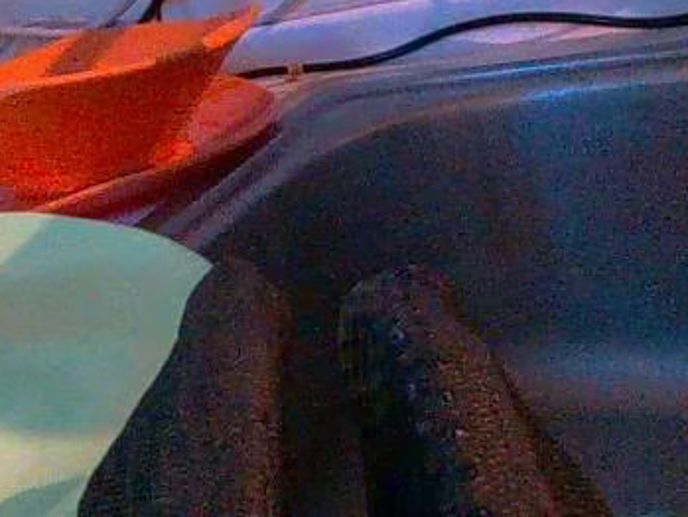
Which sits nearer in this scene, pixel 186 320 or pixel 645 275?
pixel 186 320

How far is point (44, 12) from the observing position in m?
0.586

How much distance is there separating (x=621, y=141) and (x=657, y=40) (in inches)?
2.59

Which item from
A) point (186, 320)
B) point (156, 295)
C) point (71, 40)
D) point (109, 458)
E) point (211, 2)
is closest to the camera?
point (109, 458)

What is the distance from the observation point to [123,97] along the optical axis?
32.5 cm

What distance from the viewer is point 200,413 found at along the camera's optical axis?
67mm

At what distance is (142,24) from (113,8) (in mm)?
100

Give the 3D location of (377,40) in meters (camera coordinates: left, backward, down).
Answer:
(-0.019, -0.492, -0.136)

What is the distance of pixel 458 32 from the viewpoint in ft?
1.555

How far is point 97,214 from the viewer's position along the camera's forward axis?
32.6cm

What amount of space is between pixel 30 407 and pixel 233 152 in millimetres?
203

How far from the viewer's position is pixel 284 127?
0.406 metres

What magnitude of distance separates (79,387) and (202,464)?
0.414ft

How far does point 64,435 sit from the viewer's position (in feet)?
0.549

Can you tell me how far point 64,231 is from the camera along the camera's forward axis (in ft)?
0.679

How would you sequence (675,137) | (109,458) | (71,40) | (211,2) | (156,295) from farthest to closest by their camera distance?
(211,2), (71,40), (675,137), (156,295), (109,458)

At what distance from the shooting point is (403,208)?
1.310 ft

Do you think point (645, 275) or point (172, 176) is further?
point (645, 275)

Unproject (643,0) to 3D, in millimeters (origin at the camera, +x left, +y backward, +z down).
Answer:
(-158, -432, -137)

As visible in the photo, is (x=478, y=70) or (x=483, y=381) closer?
(x=483, y=381)

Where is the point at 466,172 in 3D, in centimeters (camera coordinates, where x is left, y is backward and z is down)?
(-6.0, -40.6, -4.4)

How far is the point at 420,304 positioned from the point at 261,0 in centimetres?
47.8

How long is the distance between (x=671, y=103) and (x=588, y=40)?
0.263 feet
